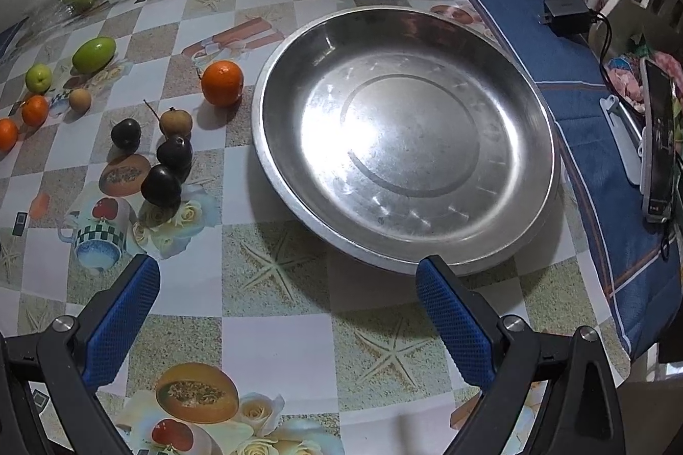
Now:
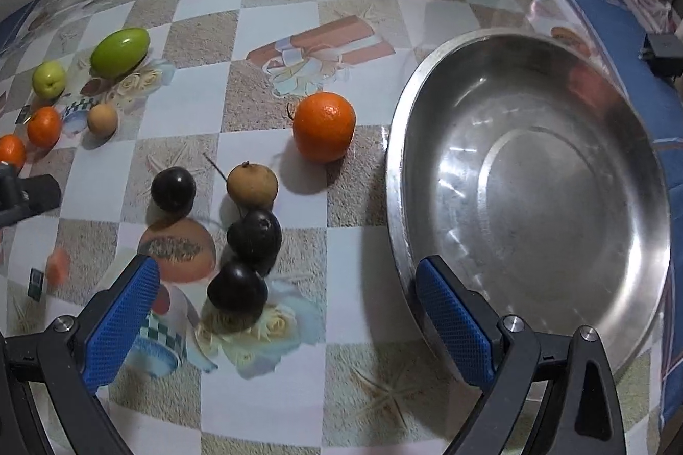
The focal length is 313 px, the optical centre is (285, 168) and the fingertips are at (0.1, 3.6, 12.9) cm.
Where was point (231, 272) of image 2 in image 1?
[155, 171]
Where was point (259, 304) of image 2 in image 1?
[174, 194]
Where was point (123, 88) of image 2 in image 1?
[96, 80]
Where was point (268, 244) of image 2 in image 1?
[182, 155]
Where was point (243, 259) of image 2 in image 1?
[165, 165]
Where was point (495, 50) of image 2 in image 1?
[357, 23]
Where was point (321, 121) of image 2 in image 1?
[216, 74]
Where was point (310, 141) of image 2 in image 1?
[210, 89]
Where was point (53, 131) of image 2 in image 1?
[42, 112]
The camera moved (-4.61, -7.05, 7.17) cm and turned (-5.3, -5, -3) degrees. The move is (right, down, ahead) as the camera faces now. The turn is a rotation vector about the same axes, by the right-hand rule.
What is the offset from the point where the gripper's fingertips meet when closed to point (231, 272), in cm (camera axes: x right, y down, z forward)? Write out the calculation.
Same point in image 1: (155, 171)
Lens distortion: small
Corrected for the turn = (155, 171) rotated by (5.3, 5, 3) degrees = (186, 136)
Parallax in y = 136 - 272 = -136 px
Pixels from centre = 136 - 168 = -32 px
Depth = (focal length * move down - pixels from centre * move ahead) / parallax = (313 * (-7.05) - (-32) * 7.17) / (-136) = (-2206.65 - (-229.44)) / (-136) = -1977.21 / (-136) = 14.5 cm
Right of the camera: about -2.6 cm
Down from the camera: about 5.1 cm
From the fingertips = (right, down, depth) - fingertips = (-2.6, 5.1, 14.5) - (0.1, 3.6, 12.9) = (-2.7, 1.5, 1.6) cm
Is that point where the fingertips would close? no
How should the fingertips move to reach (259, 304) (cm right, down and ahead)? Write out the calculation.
Same point in image 1: (174, 194)
Lens distortion: small
Corrected for the turn = (174, 194) rotated by (5.3, 5, 3) degrees = (204, 160)
Parallax in y = 160 - 304 = -144 px
Pixels from centre = 160 - 168 = -8 px
Depth = (focal length * move down - pixels from centre * move ahead) / parallax = (313 * (-7.05) - (-8) * 7.17) / (-144) = (-2206.65 - (-57.36)) / (-144) = -2149.29 / (-144) = 14.9 cm
Right of the camera: about -1.3 cm
Down from the camera: about 6.9 cm
From the fingertips = (right, down, depth) - fingertips = (-1.3, 6.9, 14.9) - (0.1, 3.6, 12.9) = (-1.4, 3.3, 2.0) cm
Is that point where the fingertips would close? no
